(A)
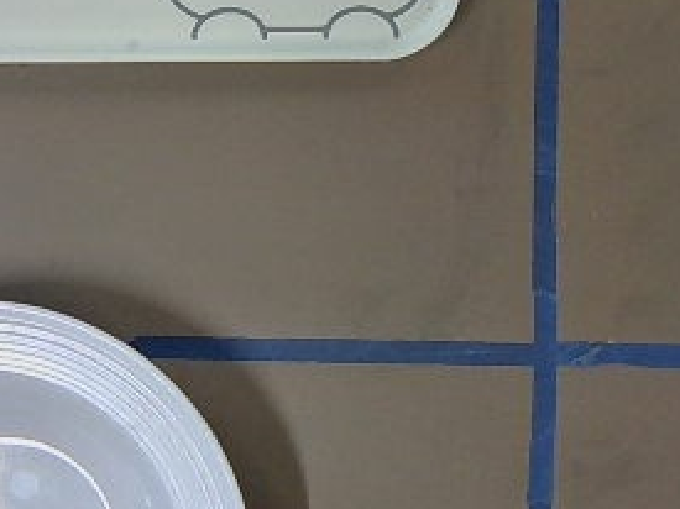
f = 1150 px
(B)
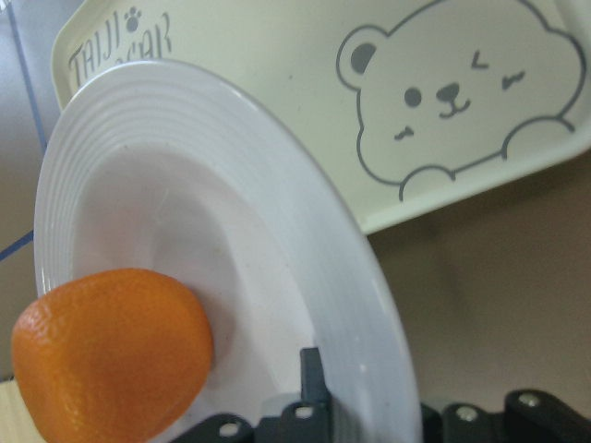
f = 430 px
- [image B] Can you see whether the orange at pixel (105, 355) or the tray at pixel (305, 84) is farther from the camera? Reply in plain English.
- That would be the tray.
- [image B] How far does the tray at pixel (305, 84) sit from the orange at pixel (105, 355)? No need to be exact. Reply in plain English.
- Estimated: 19 cm.
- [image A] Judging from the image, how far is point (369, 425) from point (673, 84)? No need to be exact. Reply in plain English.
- Best guess: 19 cm.
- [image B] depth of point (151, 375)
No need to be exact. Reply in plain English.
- Maybe 16 cm.
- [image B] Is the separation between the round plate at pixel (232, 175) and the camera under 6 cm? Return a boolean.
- false
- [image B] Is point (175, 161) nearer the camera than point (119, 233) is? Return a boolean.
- true
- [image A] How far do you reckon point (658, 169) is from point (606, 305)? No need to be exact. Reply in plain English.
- Best guess: 6 cm.
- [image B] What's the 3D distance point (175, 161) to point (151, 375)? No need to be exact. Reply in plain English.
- Best guess: 8 cm.
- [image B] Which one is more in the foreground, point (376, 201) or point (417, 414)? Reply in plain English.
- Point (417, 414) is in front.
